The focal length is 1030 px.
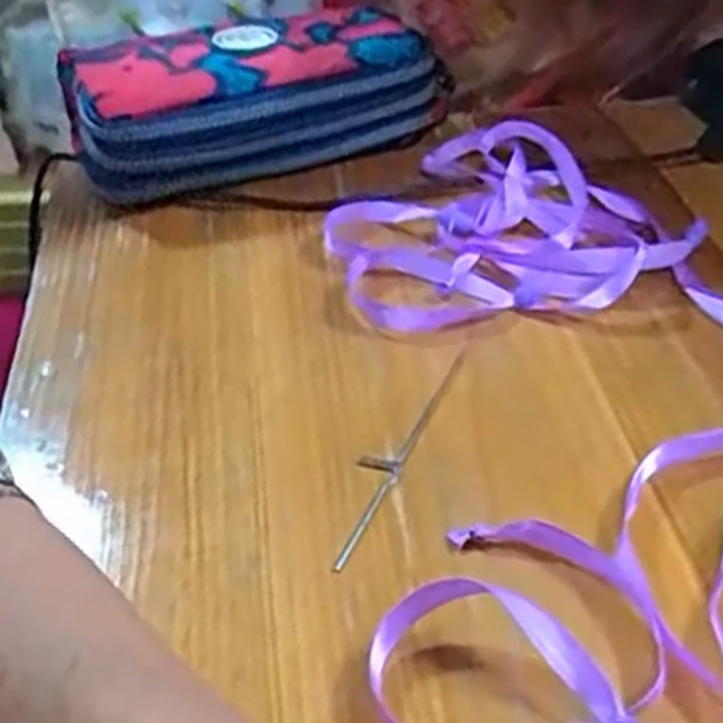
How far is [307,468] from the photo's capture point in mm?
354

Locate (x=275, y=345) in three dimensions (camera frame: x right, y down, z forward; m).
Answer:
(-0.034, -0.006, 0.416)

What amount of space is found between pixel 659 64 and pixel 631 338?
25.6 cm

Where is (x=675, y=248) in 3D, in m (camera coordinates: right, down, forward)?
(0.133, -0.047, 0.439)

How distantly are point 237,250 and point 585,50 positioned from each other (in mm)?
260

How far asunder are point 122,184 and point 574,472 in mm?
278

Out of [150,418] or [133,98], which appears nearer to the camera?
[150,418]

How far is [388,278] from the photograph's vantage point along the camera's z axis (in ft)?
1.471

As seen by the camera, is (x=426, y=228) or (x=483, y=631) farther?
(x=426, y=228)

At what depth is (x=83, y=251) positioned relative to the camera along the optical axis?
48.7 centimetres

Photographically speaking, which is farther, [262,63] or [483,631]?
[262,63]

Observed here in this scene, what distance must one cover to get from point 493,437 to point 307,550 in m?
0.083

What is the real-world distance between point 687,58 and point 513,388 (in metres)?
0.302

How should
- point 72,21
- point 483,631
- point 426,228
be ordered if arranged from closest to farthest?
point 483,631
point 426,228
point 72,21

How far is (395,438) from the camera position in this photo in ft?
1.190

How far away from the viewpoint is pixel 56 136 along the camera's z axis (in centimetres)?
65.8

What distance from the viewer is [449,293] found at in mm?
430

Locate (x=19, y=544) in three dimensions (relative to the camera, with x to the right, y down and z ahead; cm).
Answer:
(-8.2, 4.4, 24.9)

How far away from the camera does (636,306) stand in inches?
16.73

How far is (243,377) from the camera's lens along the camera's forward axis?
1.310 feet

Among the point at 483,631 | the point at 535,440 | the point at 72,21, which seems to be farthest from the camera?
the point at 72,21

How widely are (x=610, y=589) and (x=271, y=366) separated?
0.165m

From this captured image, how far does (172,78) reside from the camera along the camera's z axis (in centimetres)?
50.7
